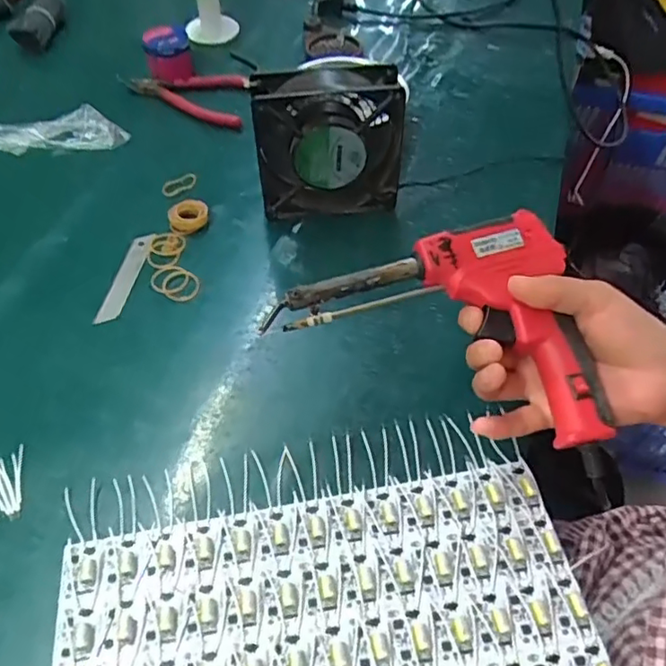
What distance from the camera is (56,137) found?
590mm

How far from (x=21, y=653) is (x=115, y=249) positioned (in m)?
0.31

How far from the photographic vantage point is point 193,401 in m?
0.42

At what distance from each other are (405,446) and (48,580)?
0.23 m

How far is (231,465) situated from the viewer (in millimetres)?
386

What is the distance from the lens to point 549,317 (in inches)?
13.75

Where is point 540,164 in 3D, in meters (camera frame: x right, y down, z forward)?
(0.199, -0.161, 0.563)

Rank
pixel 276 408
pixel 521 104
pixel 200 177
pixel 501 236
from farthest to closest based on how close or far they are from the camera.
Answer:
1. pixel 521 104
2. pixel 200 177
3. pixel 276 408
4. pixel 501 236

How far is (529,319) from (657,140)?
1.09 meters

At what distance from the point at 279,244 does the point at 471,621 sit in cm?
35.4

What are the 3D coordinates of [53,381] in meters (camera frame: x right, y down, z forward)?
(-0.205, 0.036, 0.430)

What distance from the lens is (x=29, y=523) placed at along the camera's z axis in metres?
0.36

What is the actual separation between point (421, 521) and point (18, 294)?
0.36 m

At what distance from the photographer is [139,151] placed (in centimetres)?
58.0

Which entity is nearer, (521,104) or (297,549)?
(297,549)

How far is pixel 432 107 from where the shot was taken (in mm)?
640

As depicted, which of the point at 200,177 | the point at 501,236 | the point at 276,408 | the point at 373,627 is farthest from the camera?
the point at 200,177

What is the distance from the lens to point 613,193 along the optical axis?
1280 millimetres

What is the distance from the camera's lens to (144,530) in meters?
0.36

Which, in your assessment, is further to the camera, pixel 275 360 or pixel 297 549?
pixel 275 360

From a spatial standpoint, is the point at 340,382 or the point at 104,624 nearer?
the point at 104,624

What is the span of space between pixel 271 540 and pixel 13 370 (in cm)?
23.2

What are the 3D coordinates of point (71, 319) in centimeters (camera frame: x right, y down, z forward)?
(-20.8, -1.1, 46.8)
